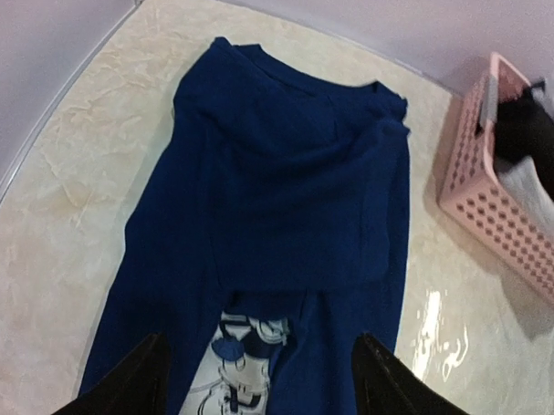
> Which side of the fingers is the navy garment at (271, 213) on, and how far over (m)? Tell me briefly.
About 0.008 m right, I think.
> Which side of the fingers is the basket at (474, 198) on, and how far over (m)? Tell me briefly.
About 0.187 m right, I think.
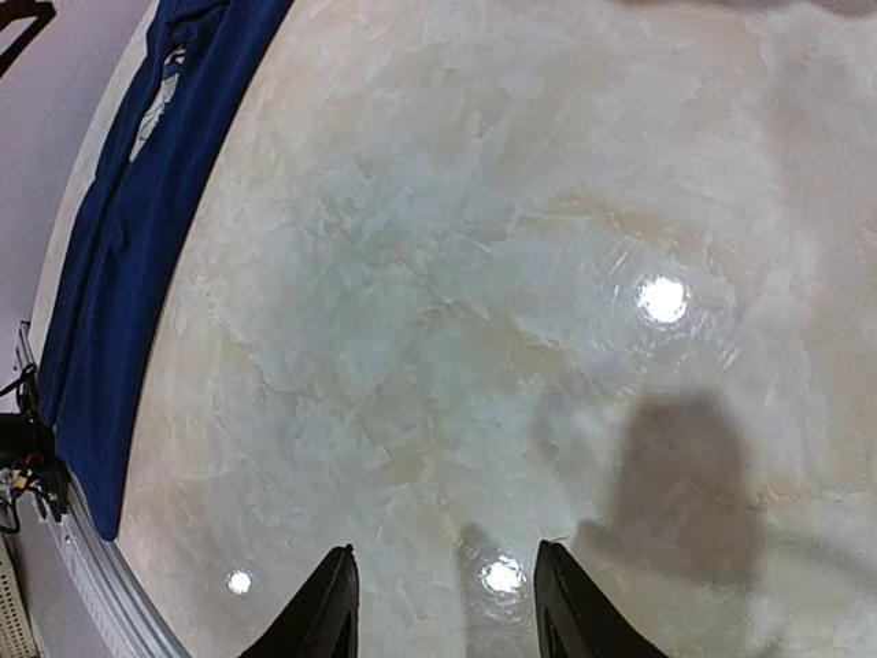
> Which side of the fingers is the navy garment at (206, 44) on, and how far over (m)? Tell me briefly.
About 0.168 m left, I think.
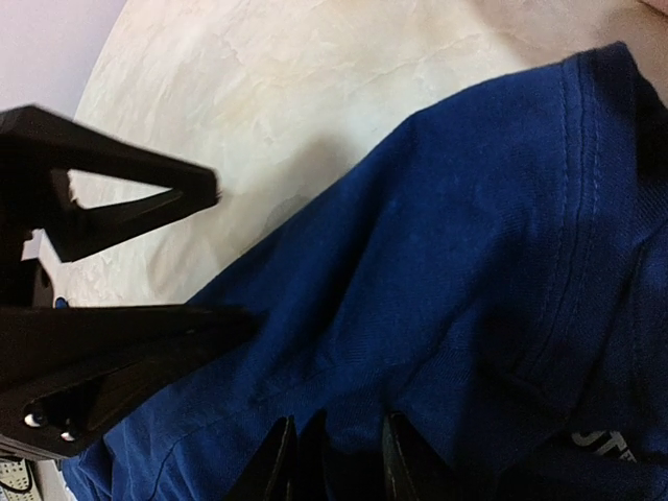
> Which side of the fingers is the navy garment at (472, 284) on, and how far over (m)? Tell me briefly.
About 0.030 m right, I think.
